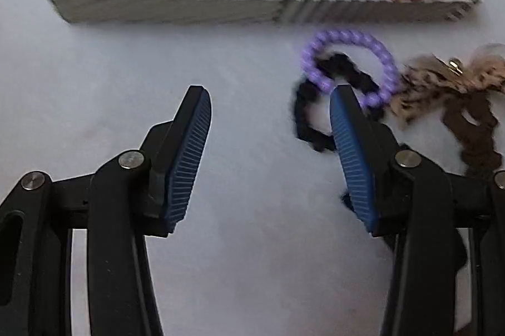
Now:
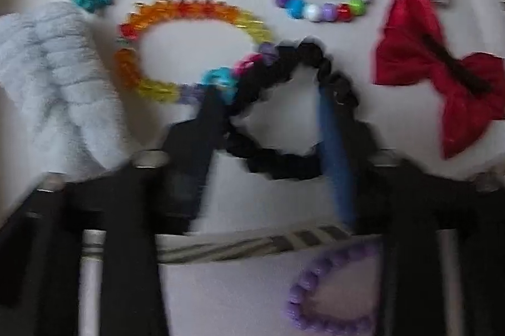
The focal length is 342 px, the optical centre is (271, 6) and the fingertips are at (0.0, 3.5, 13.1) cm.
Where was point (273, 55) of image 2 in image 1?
out of view
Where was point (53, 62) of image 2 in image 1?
out of view
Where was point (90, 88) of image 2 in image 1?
out of view
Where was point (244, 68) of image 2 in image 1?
out of view
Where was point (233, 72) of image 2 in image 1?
out of view
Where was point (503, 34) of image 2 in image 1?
out of view
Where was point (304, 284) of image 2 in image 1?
[312, 45]
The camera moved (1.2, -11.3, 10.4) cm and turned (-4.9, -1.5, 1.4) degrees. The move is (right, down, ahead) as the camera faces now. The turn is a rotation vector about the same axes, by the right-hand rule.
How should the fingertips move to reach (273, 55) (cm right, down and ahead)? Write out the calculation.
Match in image 1: out of view, so can't triangulate
Depth by eye ≈ 16.1 cm
Right of the camera = (x - centre x) × depth / focal length = (273 - 271) × 16.1 / 342 = 0.1 cm
Down from the camera = (y - centre y) × depth / focal length = (55 - 6) × 16.1 / 342 = 2.3 cm
Offset = (right, down, depth) - fingertips = (0.1, 2.3, 16.1) - (0.0, 3.5, 13.1) = (0.1, -1.2, 3.0) cm
Between the fingers? no
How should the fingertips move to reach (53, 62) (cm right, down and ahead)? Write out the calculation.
Match in image 1: out of view, so can't triangulate
Depth by eye ≈ 11.6 cm
Right of the camera ≈ -8.8 cm
Down from the camera ≈ 2.2 cm
Offset = (right, down, depth) - fingertips = (-8.8, 2.2, 11.6) - (0.0, 3.5, 13.1) = (-8.8, -1.3, -1.5) cm
Between the fingers? no
